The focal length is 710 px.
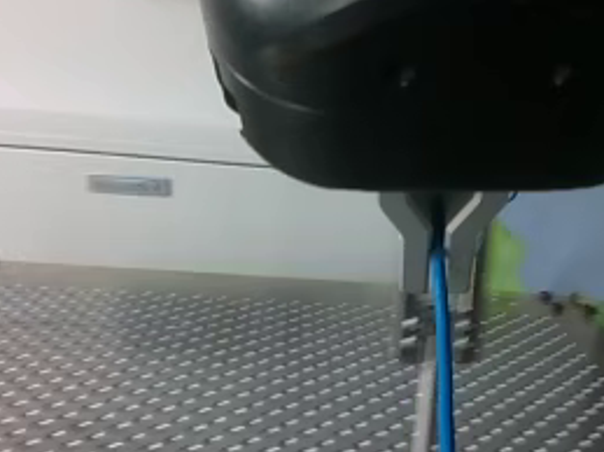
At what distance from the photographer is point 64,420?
1.312 feet

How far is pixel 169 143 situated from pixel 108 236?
0.556 ft

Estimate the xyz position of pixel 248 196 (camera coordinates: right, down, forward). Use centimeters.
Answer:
(-8.1, -4.4, 110.0)

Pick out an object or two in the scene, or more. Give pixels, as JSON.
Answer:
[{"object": "blue cable", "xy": [444, 415]}]

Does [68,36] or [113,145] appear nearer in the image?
[113,145]

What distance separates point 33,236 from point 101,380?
730 millimetres

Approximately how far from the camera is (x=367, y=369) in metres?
0.482

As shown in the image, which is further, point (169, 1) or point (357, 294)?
point (169, 1)

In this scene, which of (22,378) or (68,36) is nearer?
(22,378)

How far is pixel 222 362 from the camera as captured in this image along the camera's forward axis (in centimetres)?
48.1

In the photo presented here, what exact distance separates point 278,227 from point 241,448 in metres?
0.740

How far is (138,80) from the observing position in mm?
1313

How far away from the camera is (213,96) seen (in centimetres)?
131.3

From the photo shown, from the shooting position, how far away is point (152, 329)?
526 mm

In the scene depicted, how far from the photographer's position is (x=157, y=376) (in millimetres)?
455

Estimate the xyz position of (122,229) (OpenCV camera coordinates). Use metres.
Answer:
(-0.270, 0.006, 1.114)

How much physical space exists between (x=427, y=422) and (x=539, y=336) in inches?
13.30

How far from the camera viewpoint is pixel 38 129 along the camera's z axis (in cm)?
116.7
